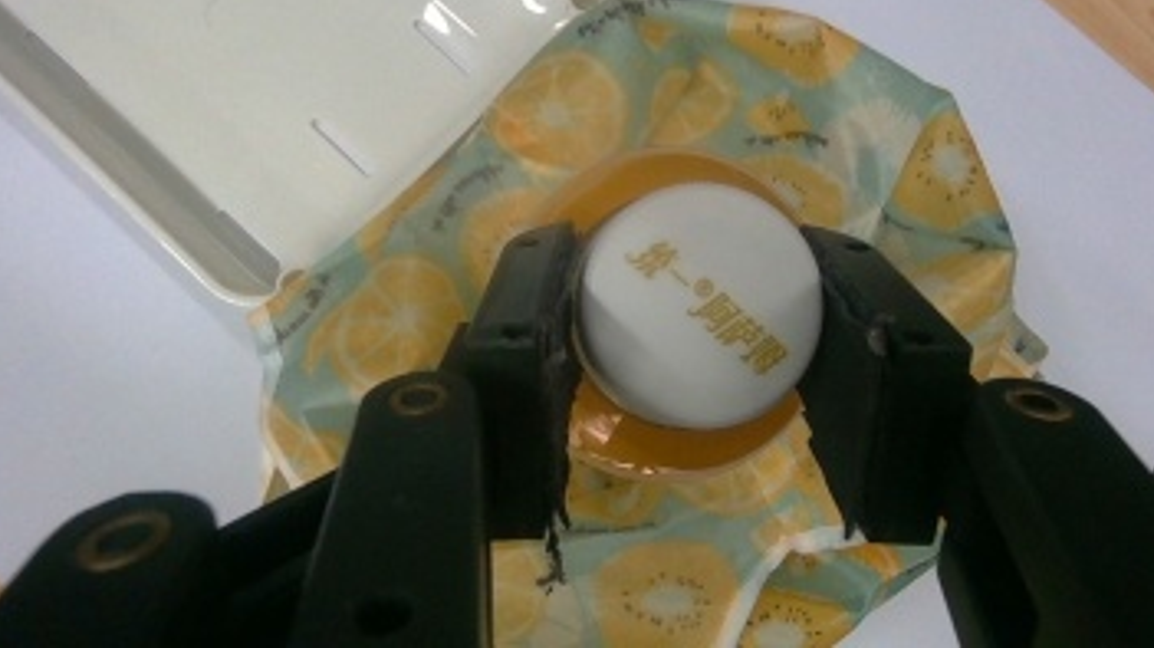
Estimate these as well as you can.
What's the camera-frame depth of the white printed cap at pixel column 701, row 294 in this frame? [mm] 91 millimeters.
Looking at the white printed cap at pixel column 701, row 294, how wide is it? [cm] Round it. 3 centimeters.
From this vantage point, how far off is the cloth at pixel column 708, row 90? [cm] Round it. 28 centimeters.
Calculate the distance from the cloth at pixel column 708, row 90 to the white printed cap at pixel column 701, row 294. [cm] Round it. 21 centimeters.
